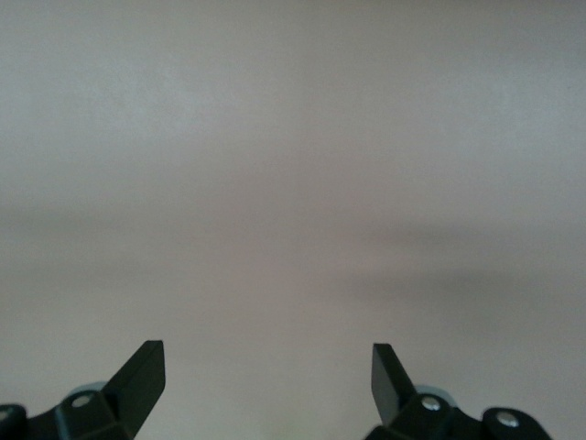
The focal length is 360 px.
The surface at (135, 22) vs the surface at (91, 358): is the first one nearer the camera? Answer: yes
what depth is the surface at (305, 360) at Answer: 60.4 cm
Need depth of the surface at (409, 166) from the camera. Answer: 53.3 cm
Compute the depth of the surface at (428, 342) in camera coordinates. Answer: 59.2 cm
